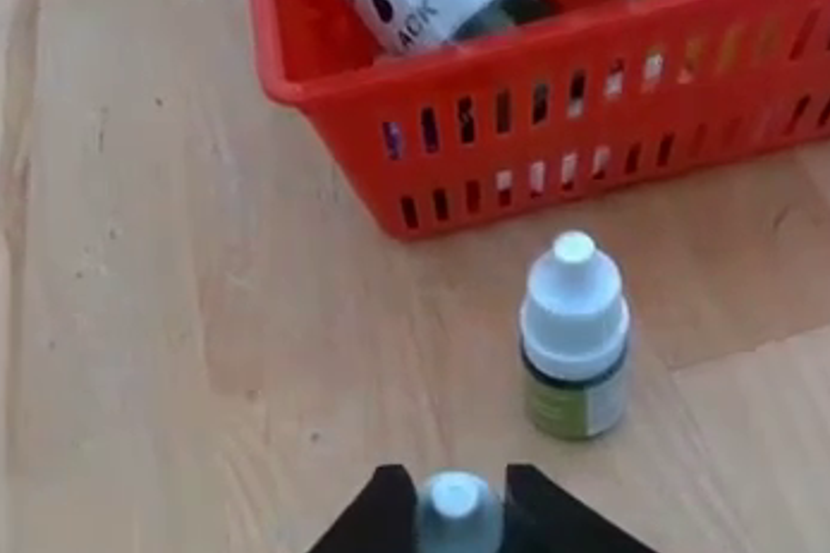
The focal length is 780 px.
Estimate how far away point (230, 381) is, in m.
0.176
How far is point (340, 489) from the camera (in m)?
0.157
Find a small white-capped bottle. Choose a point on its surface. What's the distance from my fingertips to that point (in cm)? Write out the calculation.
Where the fingertips would meet: pixel (455, 499), depth ≈ 10.9 cm
Small white-capped bottle: pixel (577, 321), depth ≈ 12.4 cm
Forward = object depth - fingertip depth = 12.4 - 10.9 = 1.5 cm
Right of the fingertips ≈ 2.1 cm
Down from the fingertips ≈ -2.6 cm
Total distance = sqrt(forward^2 + right^2 + down^2) = sqrt(1.5^2 + 2.1^2 + (-2.6)^2) = 3.7 cm
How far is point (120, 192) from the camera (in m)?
0.216
